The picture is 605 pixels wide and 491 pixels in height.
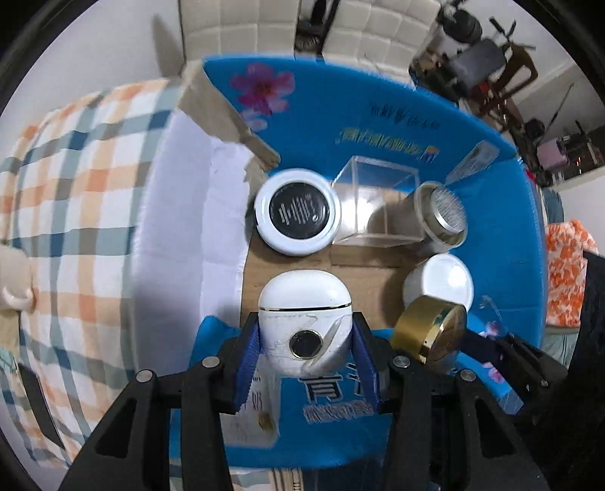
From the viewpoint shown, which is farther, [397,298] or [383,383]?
[397,298]

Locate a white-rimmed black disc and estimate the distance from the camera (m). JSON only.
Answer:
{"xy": [297, 211], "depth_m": 0.188}

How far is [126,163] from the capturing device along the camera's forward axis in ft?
0.632

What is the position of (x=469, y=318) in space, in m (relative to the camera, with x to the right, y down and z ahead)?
(0.192, 0.071, 0.213)

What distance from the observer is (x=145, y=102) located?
7.92 inches

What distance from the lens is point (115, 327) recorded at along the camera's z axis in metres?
0.176

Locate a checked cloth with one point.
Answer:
[76, 196]

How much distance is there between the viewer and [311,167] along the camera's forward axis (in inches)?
8.49

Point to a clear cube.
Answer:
(374, 204)

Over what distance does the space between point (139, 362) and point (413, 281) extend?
0.224 meters

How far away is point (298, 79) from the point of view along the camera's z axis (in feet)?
0.432

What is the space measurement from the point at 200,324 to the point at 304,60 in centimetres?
21.4

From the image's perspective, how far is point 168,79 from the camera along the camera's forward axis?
0.692 ft

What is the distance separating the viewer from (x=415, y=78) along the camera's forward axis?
1.150 metres

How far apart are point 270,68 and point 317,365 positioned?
7.35 inches

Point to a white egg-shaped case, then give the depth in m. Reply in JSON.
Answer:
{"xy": [304, 321], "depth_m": 0.104}

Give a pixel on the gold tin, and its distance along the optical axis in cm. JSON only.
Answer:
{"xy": [427, 328], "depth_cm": 12.2}

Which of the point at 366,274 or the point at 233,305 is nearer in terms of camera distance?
the point at 233,305

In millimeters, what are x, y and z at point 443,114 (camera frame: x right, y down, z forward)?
(123, -127, 149)

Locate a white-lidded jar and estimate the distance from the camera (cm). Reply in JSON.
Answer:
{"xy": [438, 286], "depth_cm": 19.1}

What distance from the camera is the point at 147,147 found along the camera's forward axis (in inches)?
7.84

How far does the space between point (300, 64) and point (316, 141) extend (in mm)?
76

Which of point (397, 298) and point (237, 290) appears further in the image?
point (397, 298)
